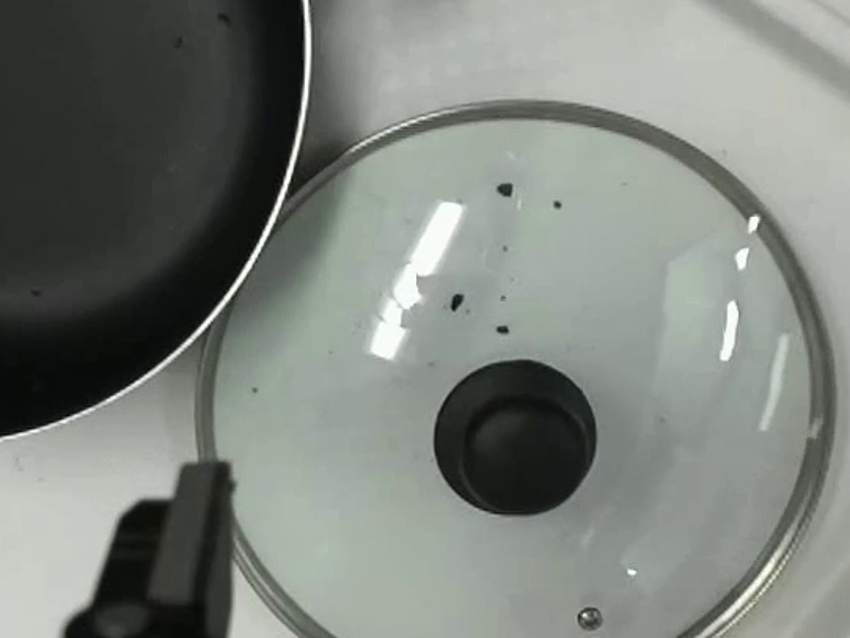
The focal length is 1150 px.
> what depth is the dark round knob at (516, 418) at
45.2 cm from the camera.
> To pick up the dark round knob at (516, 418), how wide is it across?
6.2 cm, roughly.
